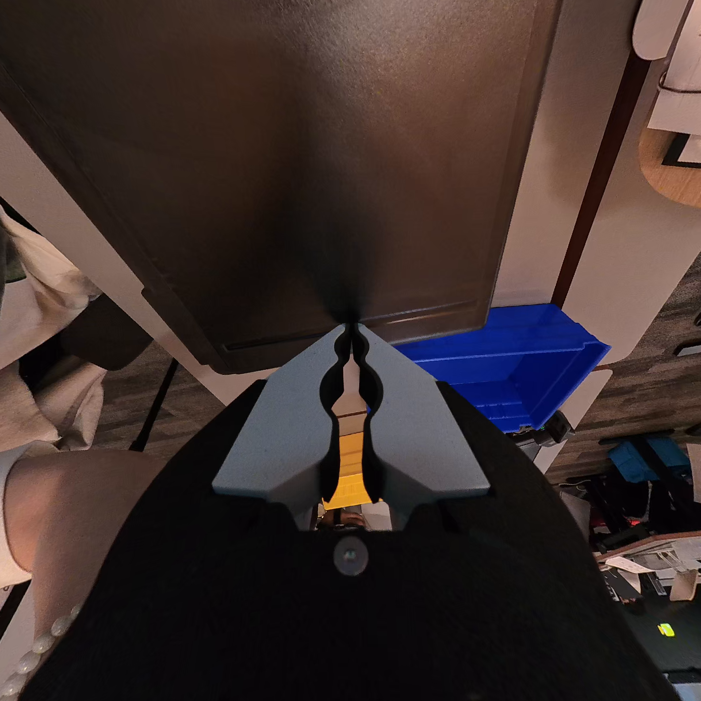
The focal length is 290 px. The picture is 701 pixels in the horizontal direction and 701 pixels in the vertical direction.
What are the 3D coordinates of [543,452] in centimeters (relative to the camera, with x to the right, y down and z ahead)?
(57.3, 30.4, 87.2)

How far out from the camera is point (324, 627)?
42 millimetres

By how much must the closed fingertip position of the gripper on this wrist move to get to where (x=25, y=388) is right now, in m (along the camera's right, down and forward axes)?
(-0.517, 0.075, 0.315)

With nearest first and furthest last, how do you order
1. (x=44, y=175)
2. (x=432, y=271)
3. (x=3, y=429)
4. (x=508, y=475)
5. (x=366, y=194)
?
(x=508, y=475) → (x=366, y=194) → (x=432, y=271) → (x=44, y=175) → (x=3, y=429)

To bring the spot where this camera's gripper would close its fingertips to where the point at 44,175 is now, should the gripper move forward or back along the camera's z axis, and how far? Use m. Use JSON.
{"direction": "forward", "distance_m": 0.123}

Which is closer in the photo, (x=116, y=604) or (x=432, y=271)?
(x=116, y=604)

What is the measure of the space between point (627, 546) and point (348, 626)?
11.477 ft

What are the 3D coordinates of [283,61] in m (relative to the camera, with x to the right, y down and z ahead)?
(-0.018, -0.079, 0.081)

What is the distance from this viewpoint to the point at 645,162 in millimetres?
218

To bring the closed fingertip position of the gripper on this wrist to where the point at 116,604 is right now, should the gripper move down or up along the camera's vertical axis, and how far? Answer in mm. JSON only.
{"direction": "down", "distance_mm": 55}

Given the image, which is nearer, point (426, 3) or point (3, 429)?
point (426, 3)

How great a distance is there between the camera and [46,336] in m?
0.469

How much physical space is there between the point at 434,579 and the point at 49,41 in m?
0.149

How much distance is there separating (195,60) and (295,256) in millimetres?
61

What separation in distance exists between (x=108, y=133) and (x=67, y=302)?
56.2 cm

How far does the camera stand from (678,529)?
2.355 meters

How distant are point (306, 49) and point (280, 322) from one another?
0.098 meters

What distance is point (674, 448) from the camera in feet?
8.218

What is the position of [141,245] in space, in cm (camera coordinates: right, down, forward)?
(-8.2, -4.1, 11.5)

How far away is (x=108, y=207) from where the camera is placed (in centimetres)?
10.4

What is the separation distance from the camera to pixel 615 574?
3.237 meters

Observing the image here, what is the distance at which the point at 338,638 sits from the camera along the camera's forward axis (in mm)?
41

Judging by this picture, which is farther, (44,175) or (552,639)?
(44,175)

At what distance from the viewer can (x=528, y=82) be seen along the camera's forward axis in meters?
0.089

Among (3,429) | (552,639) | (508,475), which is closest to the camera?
(552,639)

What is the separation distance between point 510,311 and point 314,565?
45.3cm

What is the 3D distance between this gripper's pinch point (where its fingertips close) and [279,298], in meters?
0.038
